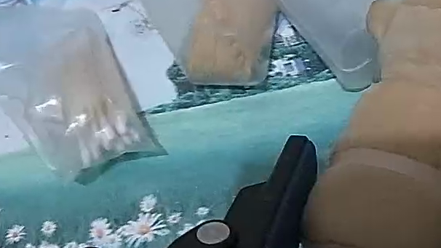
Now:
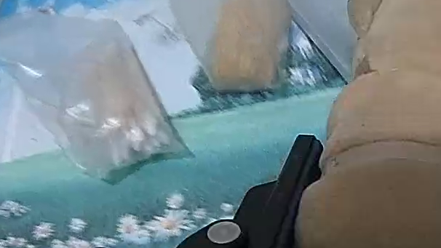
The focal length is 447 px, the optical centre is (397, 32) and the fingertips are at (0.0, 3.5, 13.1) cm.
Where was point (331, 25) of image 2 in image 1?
[320, 14]
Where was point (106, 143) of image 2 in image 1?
[76, 141]
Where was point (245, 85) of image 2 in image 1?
[224, 78]
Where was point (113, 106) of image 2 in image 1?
[84, 102]
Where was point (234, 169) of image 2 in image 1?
[210, 169]
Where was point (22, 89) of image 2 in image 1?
out of view
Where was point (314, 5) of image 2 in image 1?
out of view
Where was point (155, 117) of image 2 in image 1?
[127, 113]
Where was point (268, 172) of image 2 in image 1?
[245, 173]
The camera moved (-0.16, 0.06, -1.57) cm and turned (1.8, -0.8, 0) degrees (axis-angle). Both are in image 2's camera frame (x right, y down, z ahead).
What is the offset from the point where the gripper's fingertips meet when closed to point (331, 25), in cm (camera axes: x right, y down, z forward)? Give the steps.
Same point in image 1: (320, 14)
Lens distortion: small
Without the rotation = (320, 14) rotated by (-1.8, 0.8, 0) degrees = (326, 28)
Disparity in x = 326 − 331 = -5 px, too small to triangulate
Depth ≈ 17.9 cm
Right of the camera = (x − centre x) × depth / focal length = (331 − 397) × 17.9 / 447 = -2.6 cm
Down from the camera = (y − centre y) × depth / focal length = (25 − 32) × 17.9 / 447 = -0.3 cm
From the fingertips = (right, down, depth) − fingertips = (-2.6, -0.3, 17.9) − (0.0, 3.5, 13.1) = (-2.6, -3.8, 4.8) cm
Between the fingers? no
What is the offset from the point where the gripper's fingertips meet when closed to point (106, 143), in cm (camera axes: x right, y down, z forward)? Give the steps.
Same point in image 1: (76, 141)
Lens distortion: too large to triangulate
Depth ≈ 14.8 cm
Right of the camera ≈ -11.7 cm
Down from the camera ≈ 4.5 cm
From the fingertips = (right, down, depth) − fingertips = (-11.7, 4.5, 14.8) − (0.0, 3.5, 13.1) = (-11.7, 1.0, 1.7) cm
Between the fingers? no
